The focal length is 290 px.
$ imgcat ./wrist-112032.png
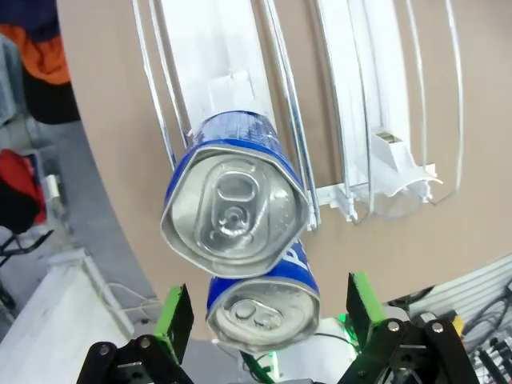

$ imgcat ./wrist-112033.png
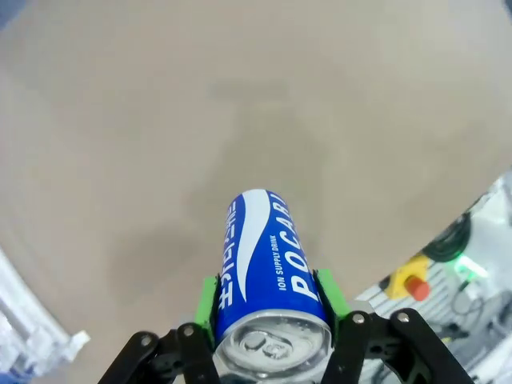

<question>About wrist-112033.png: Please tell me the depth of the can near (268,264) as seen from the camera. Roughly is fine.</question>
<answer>13cm</answer>
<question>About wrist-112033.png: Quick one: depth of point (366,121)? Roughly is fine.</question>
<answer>32cm</answer>
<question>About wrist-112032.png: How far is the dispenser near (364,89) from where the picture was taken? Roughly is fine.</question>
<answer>21cm</answer>
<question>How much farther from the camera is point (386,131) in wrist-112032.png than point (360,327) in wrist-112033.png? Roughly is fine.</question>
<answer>12cm</answer>
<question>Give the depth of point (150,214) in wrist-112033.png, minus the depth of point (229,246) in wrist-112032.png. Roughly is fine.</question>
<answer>20cm</answer>
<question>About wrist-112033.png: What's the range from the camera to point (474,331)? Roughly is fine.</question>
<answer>62cm</answer>
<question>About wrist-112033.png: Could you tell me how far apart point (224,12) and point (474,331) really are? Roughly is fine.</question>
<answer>95cm</answer>
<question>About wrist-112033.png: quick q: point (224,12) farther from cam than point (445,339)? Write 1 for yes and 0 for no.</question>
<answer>0</answer>
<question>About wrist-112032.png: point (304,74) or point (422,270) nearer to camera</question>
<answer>point (304,74)</answer>
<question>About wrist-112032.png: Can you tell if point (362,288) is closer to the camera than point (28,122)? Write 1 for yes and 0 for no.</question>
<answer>1</answer>
